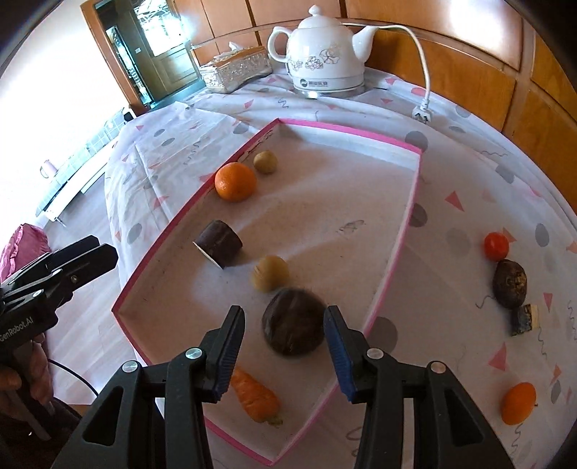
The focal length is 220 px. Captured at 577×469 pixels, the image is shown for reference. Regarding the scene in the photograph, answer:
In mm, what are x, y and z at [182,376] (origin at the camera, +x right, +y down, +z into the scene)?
(-35, 43, 61)

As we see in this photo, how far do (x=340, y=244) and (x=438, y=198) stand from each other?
12.6 cm

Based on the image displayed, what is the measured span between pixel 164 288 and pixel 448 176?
333 mm

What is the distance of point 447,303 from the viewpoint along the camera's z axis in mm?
141

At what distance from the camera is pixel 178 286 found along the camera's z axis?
18.9 centimetres

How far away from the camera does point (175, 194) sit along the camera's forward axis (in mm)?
263

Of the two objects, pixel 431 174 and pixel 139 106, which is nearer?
pixel 431 174

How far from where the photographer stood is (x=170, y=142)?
1.211ft

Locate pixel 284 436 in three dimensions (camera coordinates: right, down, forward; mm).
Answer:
(1, 127, 113)

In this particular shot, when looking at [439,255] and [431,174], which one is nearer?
[439,255]

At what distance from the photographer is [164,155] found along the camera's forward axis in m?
0.341

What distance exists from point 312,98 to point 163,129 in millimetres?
364

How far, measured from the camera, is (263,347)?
15.0 cm

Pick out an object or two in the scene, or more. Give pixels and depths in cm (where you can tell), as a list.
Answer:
- silver tissue box (236,69): 42.0 cm
- dark sugarcane stub (220,244): 16.5 cm
- white electric kettle (326,54)
- carrot (256,399): 11.5 cm
- small yellowish fruit (265,161): 22.2 cm
- orange fruit (518,403)

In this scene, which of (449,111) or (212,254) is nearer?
(212,254)

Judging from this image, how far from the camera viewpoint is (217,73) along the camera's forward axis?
40.5cm

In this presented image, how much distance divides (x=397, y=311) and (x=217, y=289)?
0.145 meters

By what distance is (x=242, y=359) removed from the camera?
14.7cm
